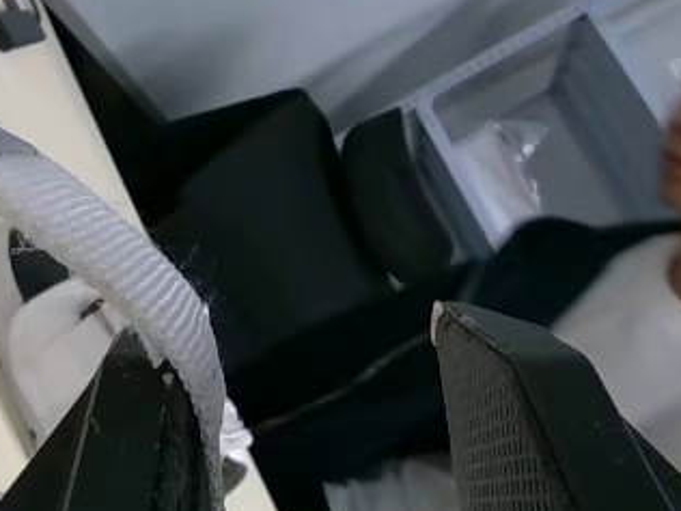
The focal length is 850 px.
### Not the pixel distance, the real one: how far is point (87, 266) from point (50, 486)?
approx 0.7 in

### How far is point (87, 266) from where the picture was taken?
Depth: 2.8 in.

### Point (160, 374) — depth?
It's 2.9 in away.

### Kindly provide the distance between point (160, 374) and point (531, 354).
About 1.4 in, straight-line.

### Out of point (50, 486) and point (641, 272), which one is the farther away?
It would be point (641, 272).

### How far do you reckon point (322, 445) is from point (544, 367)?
33.4 in

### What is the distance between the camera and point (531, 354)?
I'd say 3.3 in.

